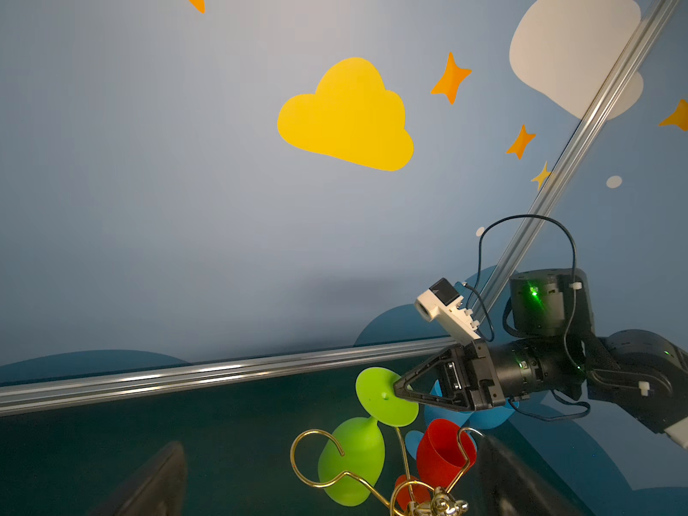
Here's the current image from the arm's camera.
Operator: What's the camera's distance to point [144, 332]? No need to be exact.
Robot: 0.47 meters
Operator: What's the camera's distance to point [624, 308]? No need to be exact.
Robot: 0.66 meters
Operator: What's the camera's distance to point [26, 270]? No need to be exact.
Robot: 0.36 meters
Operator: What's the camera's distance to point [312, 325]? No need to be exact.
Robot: 0.66 meters
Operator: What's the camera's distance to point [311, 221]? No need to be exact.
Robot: 0.53 meters
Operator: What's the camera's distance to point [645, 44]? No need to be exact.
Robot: 0.66 meters
